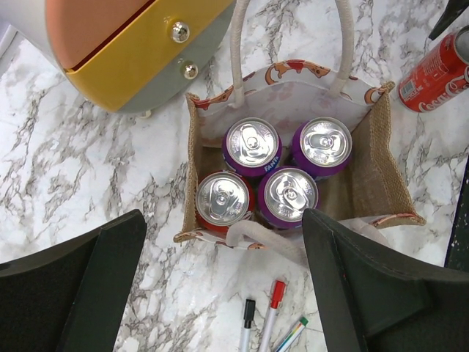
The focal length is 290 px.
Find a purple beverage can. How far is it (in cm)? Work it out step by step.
Position in the image: (251, 144)
Opposite edges: (251, 117), (251, 177)
Span in the image = 177 − 117 = 60 px
True span ≈ 6.2 cm
Depth = focal length × true span / span in the image = 290 × 6.2 / 60 = 30.0 cm
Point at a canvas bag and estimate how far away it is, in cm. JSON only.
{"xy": [290, 92], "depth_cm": 32.4}
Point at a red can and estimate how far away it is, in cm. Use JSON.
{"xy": [438, 77], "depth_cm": 33.9}
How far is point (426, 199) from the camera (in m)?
0.397
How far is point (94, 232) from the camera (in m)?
0.110
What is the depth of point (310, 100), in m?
0.325
